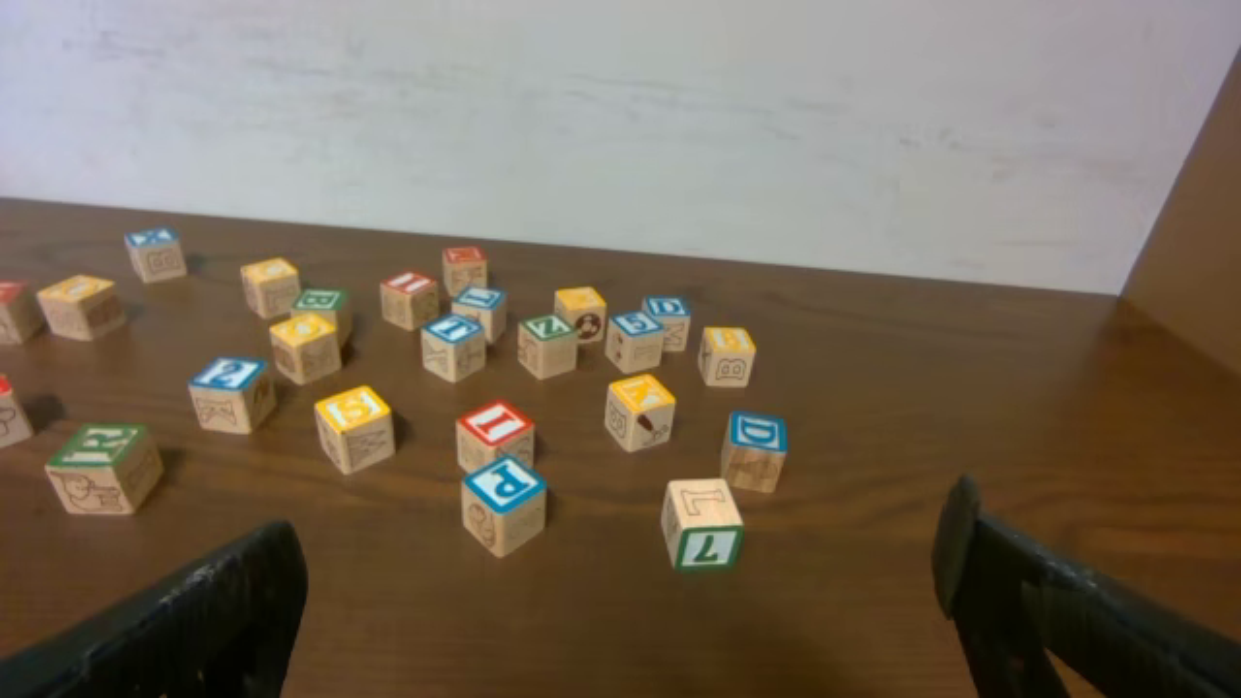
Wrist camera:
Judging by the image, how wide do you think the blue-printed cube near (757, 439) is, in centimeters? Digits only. 3.3
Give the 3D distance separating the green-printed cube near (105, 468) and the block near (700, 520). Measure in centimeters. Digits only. 26.9
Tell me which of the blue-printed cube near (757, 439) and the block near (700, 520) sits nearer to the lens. block
